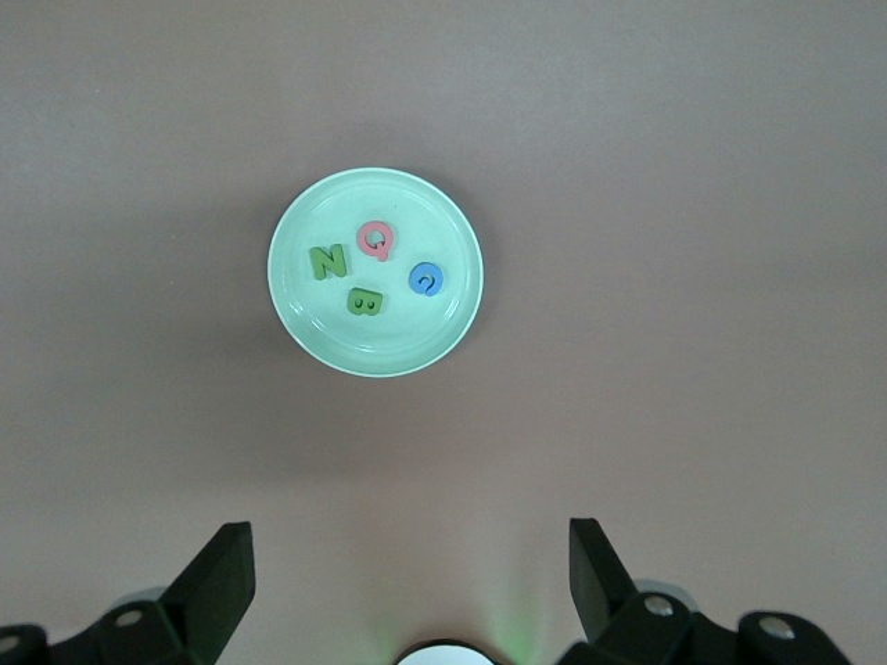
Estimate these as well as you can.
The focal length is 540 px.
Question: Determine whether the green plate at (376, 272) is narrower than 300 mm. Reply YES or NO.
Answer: YES

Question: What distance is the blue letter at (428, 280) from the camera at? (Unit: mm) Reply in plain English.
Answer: That's 516 mm.

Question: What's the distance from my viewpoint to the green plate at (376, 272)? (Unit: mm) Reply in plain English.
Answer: The camera is 516 mm from the green plate at (376, 272).

